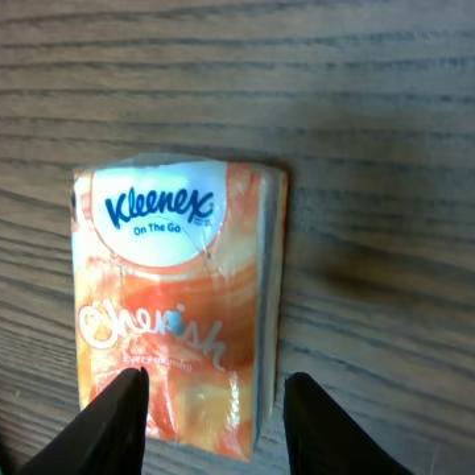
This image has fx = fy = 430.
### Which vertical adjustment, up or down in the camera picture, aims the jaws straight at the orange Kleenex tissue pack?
up

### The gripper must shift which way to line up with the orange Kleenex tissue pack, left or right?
left

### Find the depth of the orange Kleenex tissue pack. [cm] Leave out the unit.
10.4

